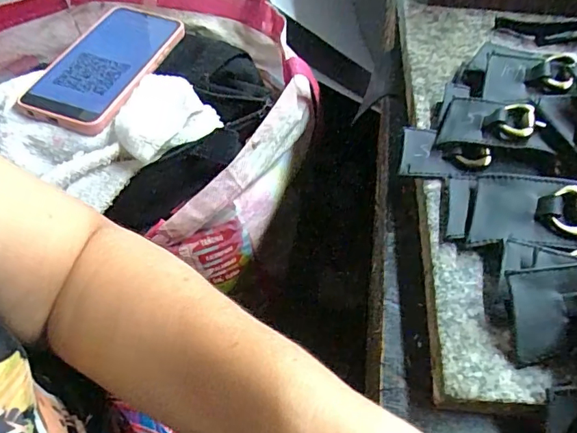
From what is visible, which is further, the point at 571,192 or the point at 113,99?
the point at 113,99

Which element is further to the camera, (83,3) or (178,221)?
(83,3)

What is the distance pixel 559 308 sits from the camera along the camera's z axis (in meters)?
0.208

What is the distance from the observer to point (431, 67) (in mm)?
343

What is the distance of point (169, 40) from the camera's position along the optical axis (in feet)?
1.566

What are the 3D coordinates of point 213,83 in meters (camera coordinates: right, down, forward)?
(-0.067, -0.117, 0.432)

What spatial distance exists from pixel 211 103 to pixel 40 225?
215mm

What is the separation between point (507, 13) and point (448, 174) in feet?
0.597

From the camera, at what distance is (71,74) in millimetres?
427

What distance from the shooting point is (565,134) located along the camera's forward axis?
0.269m

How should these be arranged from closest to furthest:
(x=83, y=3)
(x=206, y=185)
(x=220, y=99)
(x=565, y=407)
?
(x=565, y=407) → (x=206, y=185) → (x=220, y=99) → (x=83, y=3)

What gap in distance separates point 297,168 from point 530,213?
0.992ft

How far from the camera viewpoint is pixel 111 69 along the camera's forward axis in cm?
43.7

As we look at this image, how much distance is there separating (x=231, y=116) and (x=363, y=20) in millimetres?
780

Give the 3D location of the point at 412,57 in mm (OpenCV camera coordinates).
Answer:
(88, -112, 353)

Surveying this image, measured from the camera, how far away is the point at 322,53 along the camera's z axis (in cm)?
84.5

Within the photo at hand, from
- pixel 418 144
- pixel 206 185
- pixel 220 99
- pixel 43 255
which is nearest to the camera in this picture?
pixel 43 255

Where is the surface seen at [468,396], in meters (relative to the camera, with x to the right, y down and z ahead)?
(0.075, 0.075, 0.199)

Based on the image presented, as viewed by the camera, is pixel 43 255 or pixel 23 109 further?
pixel 23 109

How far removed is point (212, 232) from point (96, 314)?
0.173 m

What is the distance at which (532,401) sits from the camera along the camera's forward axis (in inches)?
7.76

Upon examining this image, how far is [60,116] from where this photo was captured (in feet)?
1.292

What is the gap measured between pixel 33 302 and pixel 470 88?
0.280 m
